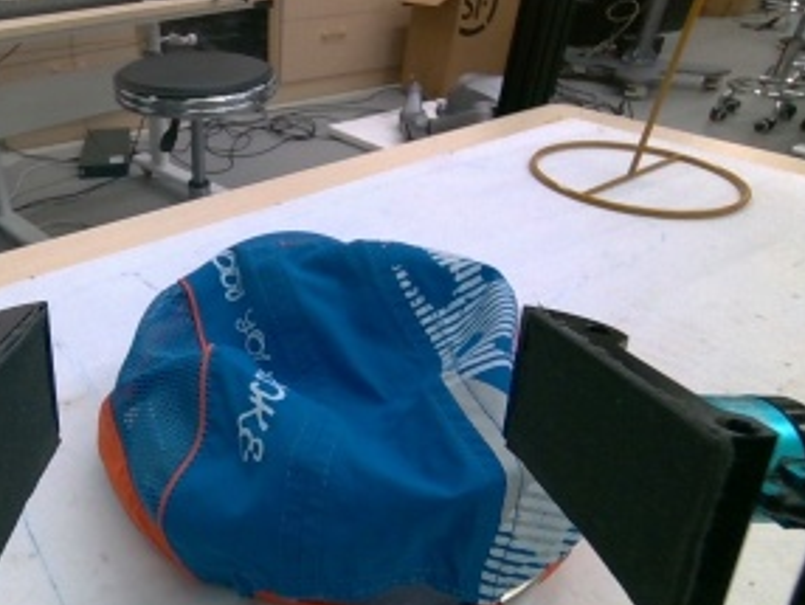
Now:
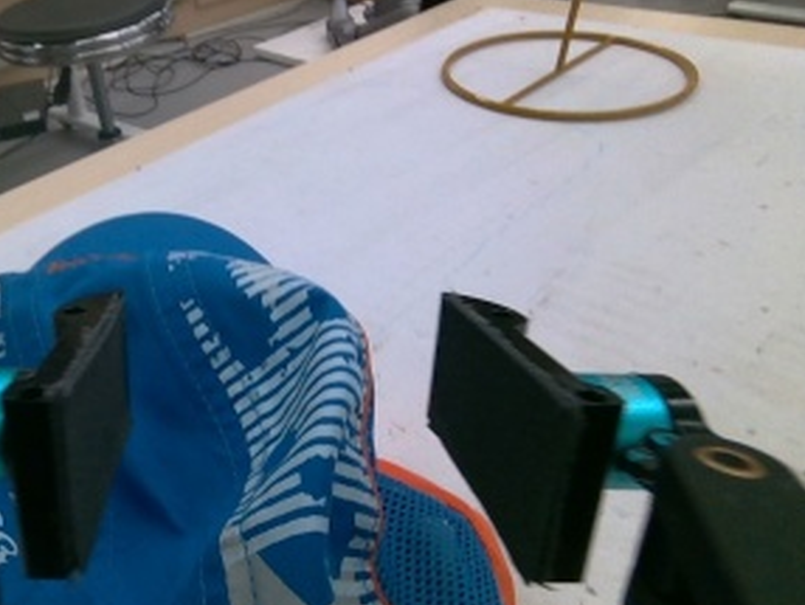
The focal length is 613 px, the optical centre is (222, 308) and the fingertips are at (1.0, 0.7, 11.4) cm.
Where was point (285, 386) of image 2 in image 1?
[462, 320]
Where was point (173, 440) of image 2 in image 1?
[379, 348]
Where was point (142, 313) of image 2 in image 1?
[362, 272]
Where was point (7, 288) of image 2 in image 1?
[244, 253]
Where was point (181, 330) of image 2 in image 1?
[390, 283]
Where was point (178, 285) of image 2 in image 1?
[389, 256]
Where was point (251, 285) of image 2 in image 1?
[442, 260]
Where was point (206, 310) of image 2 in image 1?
[409, 272]
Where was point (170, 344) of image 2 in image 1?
[381, 291]
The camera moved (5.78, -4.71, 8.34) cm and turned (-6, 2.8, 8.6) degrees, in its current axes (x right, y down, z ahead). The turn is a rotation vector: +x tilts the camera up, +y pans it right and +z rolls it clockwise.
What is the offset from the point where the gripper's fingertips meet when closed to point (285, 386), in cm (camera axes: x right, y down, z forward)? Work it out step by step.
In image 1: (462, 320)
Lens distortion: small
With the camera's turn undone = (462, 320) rotated by (6, -2.8, -8.6) degrees = (424, 223)
Shift in y = 223 - 386 = -163 px
Pixels from centre = 223 - 308 = -85 px
Depth = (focal length * move down - pixels from centre * move ahead) / shift = (613 * (-4.71) - (-85) * 8.34) / (-163) = (-2887.23 - (-708.9)) / (-163) = -2178.33 / (-163) = 13.4 cm
Right of the camera = (x - centre x) * depth / focal length = (285 - 222) * 13.4 / 613 = 1.4 cm
Down from the camera = (y - centre y) * depth / focal length = (386 - 308) * 13.4 / 613 = 1.7 cm
Offset = (right, down, depth) - fingertips = (1.4, 1.7, 13.4) - (1.0, 0.7, 11.4) = (0.4, 1.0, 2.0) cm
Between the fingers? no
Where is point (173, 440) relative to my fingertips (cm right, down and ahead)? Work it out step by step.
In image 1: (379, 348)
Lens distortion: small
With the camera's turn undone = (379, 348) rotated by (6, -2.8, -8.6) degrees = (347, 262)
Shift in y = 262 - 440 = -178 px
Pixels from centre = 262 - 308 = -46 px
Depth = (focal length * move down - pixels from centre * move ahead) / shift = (613 * (-4.71) - (-46) * 8.34) / (-178) = (-2887.23 - (-383.64)) / (-178) = -2503.59 / (-178) = 14.1 cm
Right of the camera = (x - centre x) * depth / focal length = (173 - 222) * 14.1 / 613 = -1.1 cm
Down from the camera = (y - centre y) * depth / focal length = (440 - 308) * 14.1 / 613 = 3.0 cm
Offset = (right, down, depth) - fingertips = (-1.1, 3.0, 14.1) - (1.0, 0.7, 11.4) = (-2.1, 2.3, 2.7) cm
Between the fingers? no
